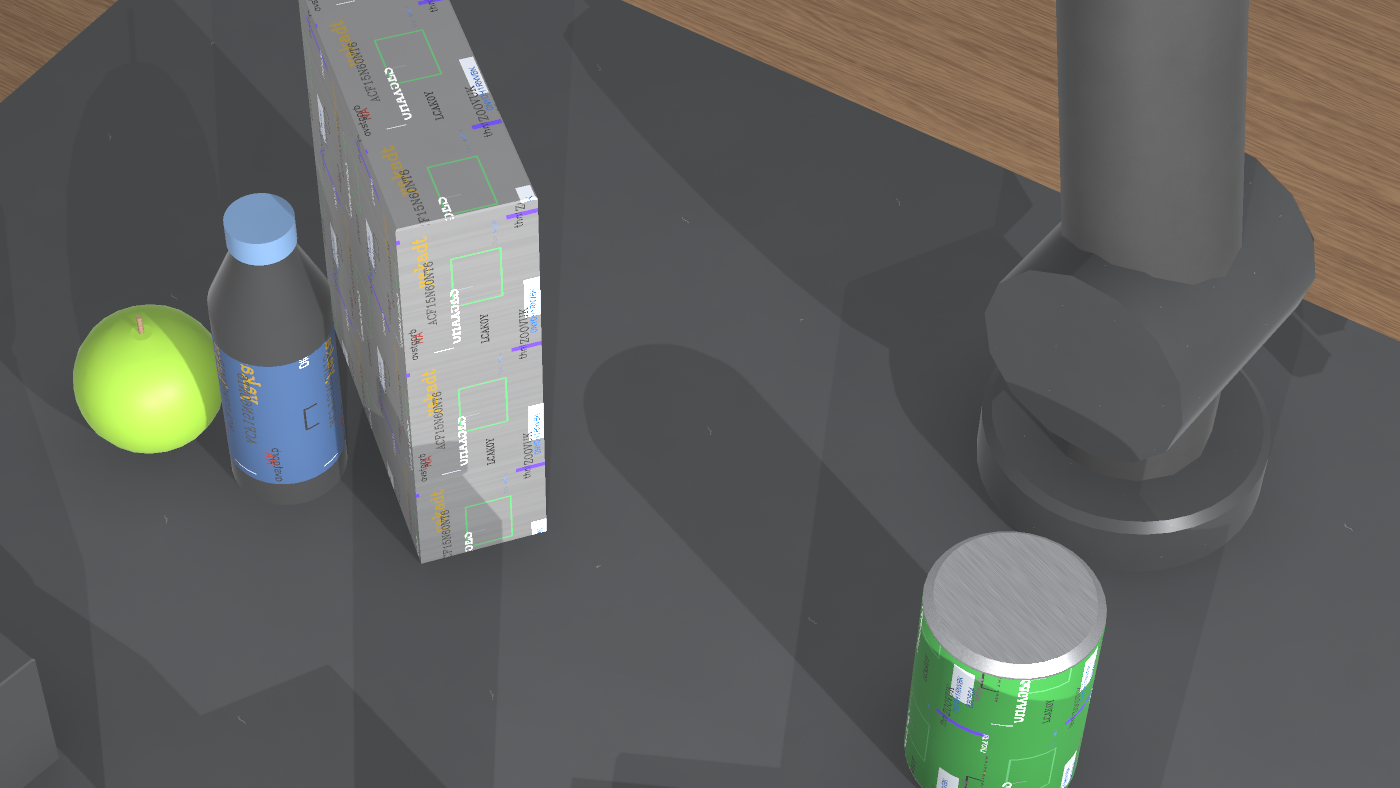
<question>Camera distance of the can seen at (1003, 664)?</question>
<answer>3.9 ft</answer>
<question>Camera distance of the bottle seen at (276, 357)?</question>
<answer>4.2 ft</answer>
<question>Camera distance of the spot at (1022, 764)?</question>
<answer>4.0 ft</answer>
<question>Camera distance of the spot at (1217, 483)?</question>
<answer>4.4 ft</answer>
<question>Camera distance of the spot at (710, 125)?</question>
<answer>5.1 ft</answer>
<question>Camera distance of the box seen at (430, 267)?</question>
<answer>4.0 ft</answer>
<question>Figure out whether the spot at (898, 109) or the spot at (385, 43) is nearer the camera.</question>
<answer>The spot at (385, 43)</answer>
<question>Figure out whether the spot at (414, 351) or the spot at (825, 245) is nearer the camera.</question>
<answer>The spot at (414, 351)</answer>
